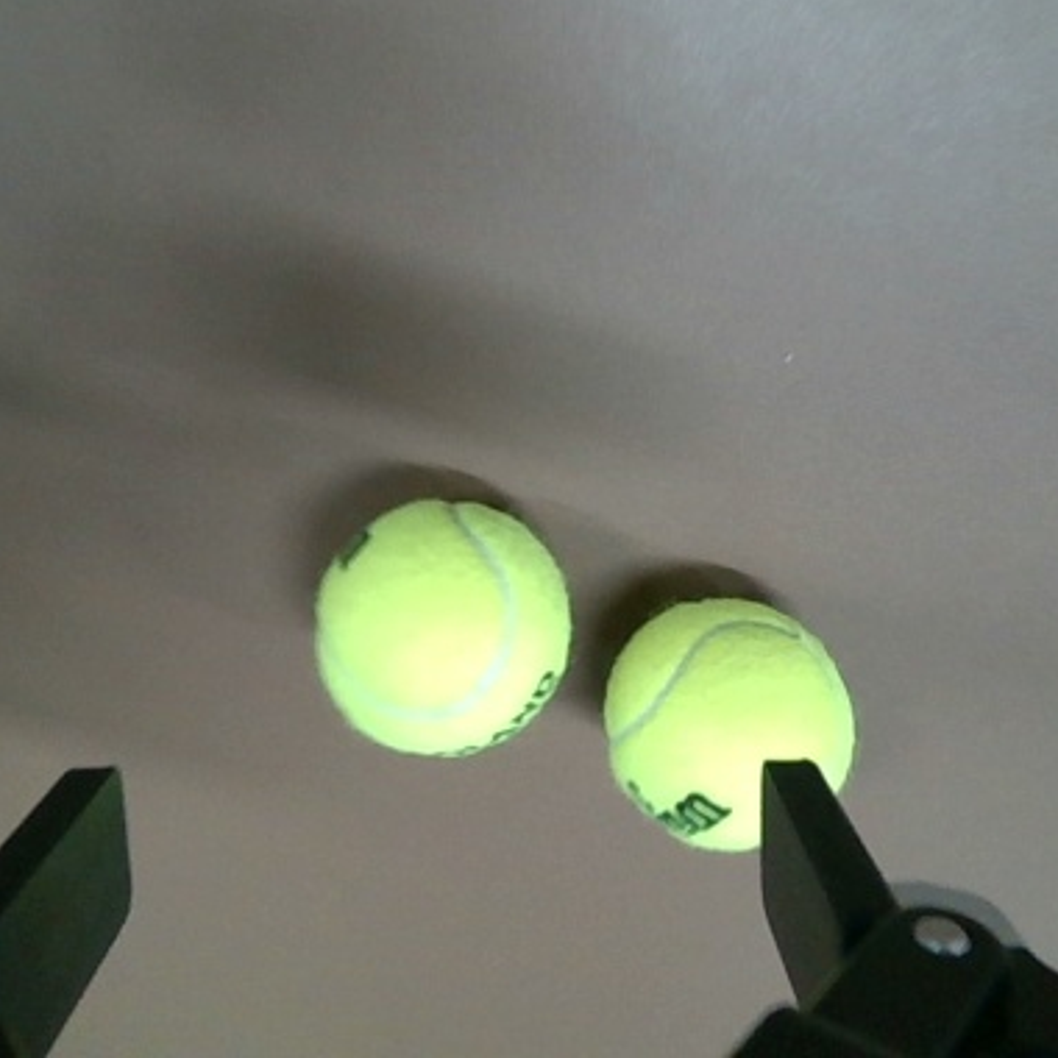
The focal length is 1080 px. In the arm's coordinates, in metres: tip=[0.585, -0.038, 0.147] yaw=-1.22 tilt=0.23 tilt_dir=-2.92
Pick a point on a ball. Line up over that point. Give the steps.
Ball: pixel (444, 605)
Where the gripper would land: (487, 438)
Offset right in the image ≈ -0.008 m
Offset up in the image ≈ -0.019 m
Image right, in the arm's axes = (cos(yaw), sin(yaw)) = (cos(-1.22), sin(-1.22)) = (0.344, -0.939)
Image up, in the arm's axes = (-sin(yaw), cos(yaw)) = (0.939, 0.344)
Move = offset right × image right + offset up × image up = -0.008 × (0.344, -0.939) + (-0.019) × (0.939, 0.344) = (-0.021, 0.001) m
New position = tip + move = (0.585, -0.038) + (-0.021, 0.001) = (0.564, -0.037) m
Distance to move = √((-0.021)² + 0.001²) = 0.021 m
Lined up before moving (within 0.02 m)? 0.021 ≥ 0.02, so no
